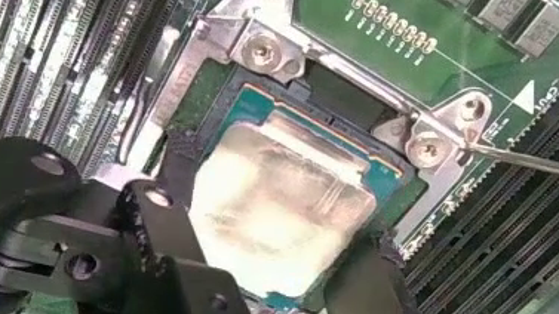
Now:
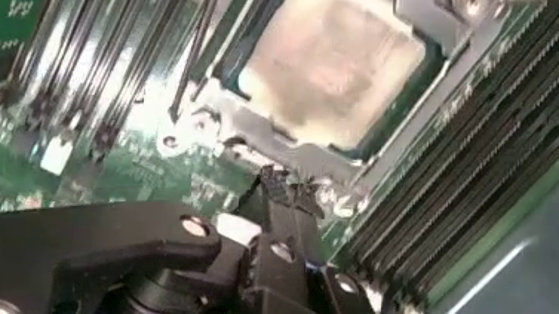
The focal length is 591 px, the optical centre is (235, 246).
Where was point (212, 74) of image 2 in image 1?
hidden
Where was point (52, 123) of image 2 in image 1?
out of view
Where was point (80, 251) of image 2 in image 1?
on the gripper
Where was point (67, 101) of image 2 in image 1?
out of view
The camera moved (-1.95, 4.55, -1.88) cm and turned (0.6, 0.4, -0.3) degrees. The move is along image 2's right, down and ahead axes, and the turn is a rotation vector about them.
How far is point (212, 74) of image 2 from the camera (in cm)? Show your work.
In image 1: hidden, so can't triangulate
Depth by eye ≈ 17.2 cm
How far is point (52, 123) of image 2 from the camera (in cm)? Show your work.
In image 1: out of view, so can't triangulate
Depth by eye ≈ 17.7 cm
